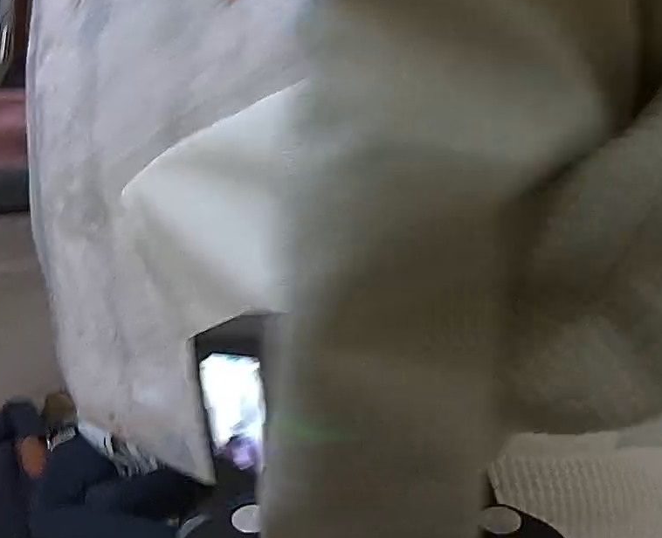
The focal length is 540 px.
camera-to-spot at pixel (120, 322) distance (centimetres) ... 60.9
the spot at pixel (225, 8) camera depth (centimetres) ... 37.2
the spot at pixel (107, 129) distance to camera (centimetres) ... 55.5
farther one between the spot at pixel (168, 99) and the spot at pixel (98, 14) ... spot at pixel (98, 14)
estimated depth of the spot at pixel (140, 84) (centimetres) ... 48.9
